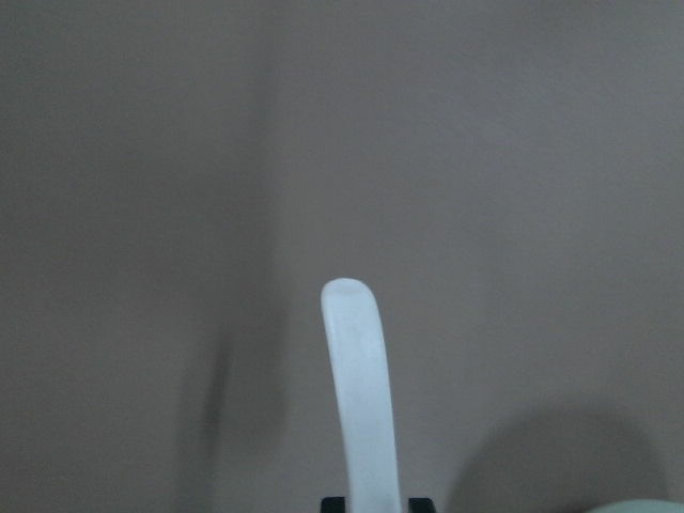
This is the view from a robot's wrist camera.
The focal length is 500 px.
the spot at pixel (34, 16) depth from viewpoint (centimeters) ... 20.2
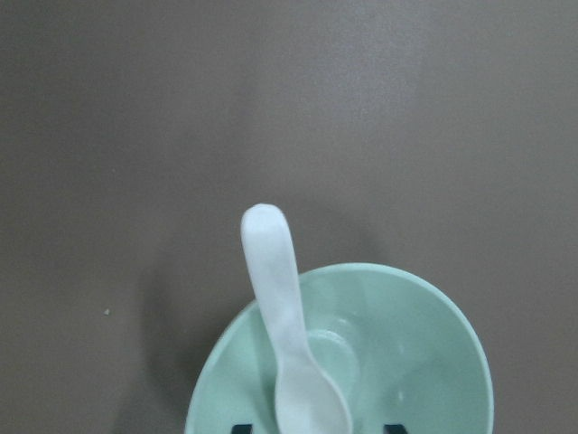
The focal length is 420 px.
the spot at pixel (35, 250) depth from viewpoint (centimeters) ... 18.8
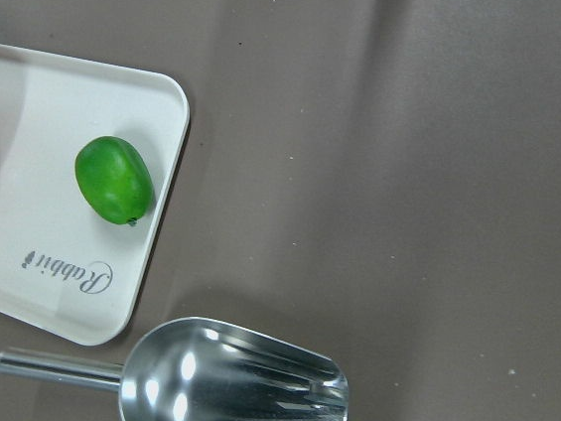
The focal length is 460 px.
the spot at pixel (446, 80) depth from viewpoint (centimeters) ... 32.6
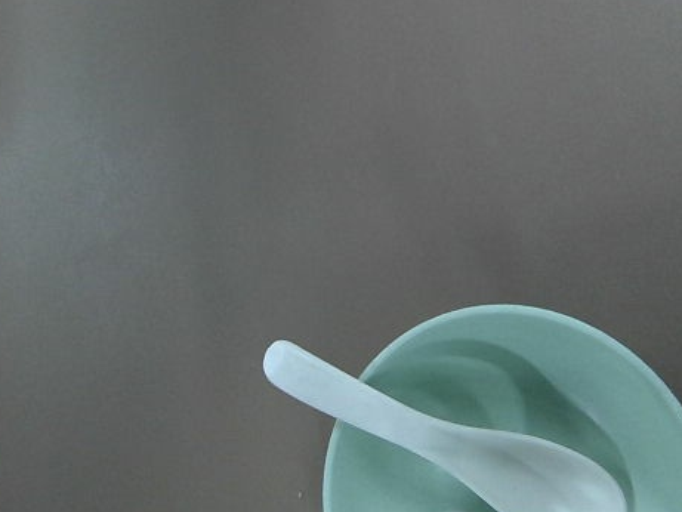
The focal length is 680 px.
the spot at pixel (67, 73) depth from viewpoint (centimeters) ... 45.1
